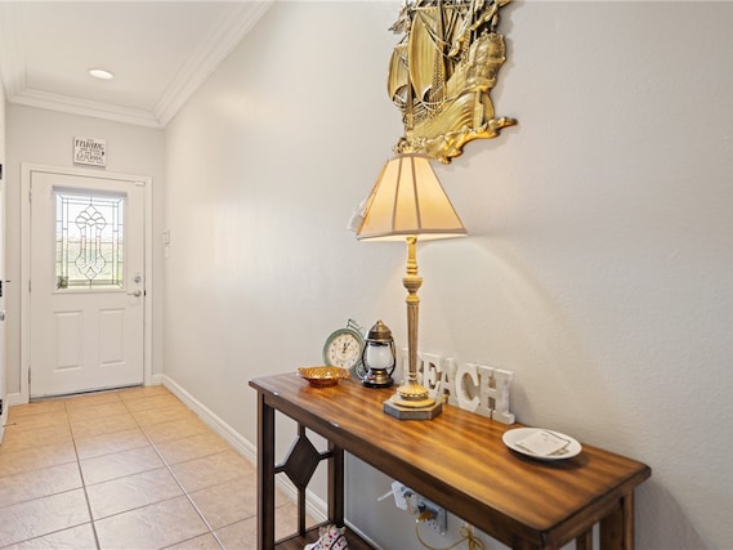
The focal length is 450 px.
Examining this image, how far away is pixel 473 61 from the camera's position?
1.27 meters

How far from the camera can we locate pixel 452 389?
1318mm

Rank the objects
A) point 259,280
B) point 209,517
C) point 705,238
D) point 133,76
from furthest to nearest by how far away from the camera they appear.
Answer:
point 133,76 > point 259,280 > point 209,517 > point 705,238

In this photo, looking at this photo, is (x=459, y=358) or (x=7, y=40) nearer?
(x=459, y=358)

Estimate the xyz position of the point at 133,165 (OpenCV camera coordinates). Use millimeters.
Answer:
(-2167, -1020, 4213)

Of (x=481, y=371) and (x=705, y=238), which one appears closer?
(x=705, y=238)

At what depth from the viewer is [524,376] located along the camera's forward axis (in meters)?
1.18

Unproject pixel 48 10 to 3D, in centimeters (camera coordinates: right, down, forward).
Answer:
(-183, -152, 262)

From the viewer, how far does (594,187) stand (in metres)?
1.03

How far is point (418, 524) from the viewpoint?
1485 millimetres

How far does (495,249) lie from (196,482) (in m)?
2.04

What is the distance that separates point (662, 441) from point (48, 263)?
4.47 meters

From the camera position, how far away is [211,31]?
9.28ft

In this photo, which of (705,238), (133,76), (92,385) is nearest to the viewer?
(705,238)

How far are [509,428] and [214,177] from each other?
2.72 m

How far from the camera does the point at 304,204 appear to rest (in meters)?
2.14

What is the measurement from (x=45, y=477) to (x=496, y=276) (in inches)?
103

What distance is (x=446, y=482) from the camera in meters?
0.86

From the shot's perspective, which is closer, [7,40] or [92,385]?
[7,40]

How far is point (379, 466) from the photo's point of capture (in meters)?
1.04

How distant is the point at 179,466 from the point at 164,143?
3091mm

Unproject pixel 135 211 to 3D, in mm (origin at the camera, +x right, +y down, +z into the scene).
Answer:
(-2153, -591, 4232)

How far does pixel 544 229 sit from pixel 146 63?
128 inches
